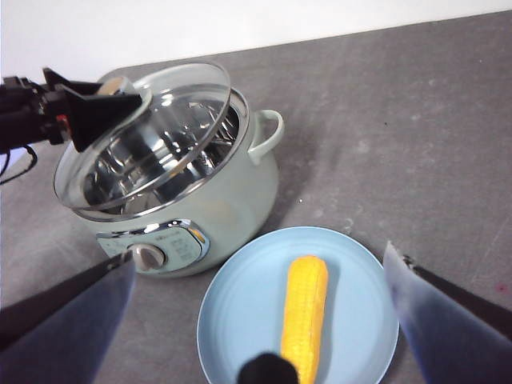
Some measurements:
Q1. As viewed from the wrist camera, by how much is the plate at [232, 320] above or below the gripper's line in centimeters? No need to be exact. Just the number. Positive means up.
A1. -20

Q2. Is the lid at [144, 136] less than 31 centimetres from the gripper's fingertips?
A2. nope

Q3. how far left or right do the fingers have to go to be in line with the plate at [232, 320]
Give it in centimeters. No need to be exact. Just the number. Use signs: + is left.
A3. 3

